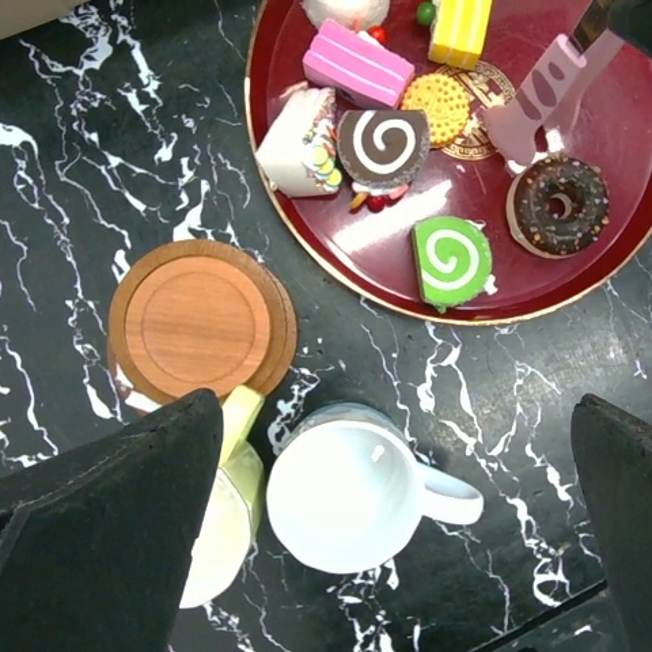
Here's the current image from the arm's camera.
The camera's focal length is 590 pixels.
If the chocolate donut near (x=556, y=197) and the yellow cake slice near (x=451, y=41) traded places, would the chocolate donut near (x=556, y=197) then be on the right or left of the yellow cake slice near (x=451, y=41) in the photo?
left
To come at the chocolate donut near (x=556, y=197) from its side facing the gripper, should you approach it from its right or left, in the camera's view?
left
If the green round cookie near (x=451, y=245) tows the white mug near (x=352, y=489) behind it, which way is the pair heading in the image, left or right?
right
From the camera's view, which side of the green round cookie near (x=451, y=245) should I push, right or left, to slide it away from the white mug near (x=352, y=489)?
left
